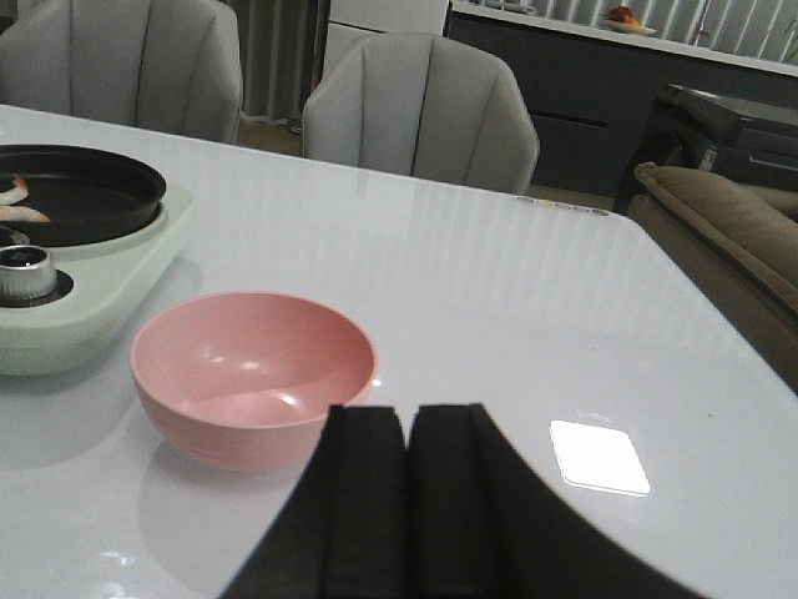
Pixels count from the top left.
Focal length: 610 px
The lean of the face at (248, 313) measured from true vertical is 46°.
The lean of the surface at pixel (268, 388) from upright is 60°.
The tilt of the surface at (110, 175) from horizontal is 60°.
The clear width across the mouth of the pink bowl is 0.127 metres.
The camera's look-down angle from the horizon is 28°.
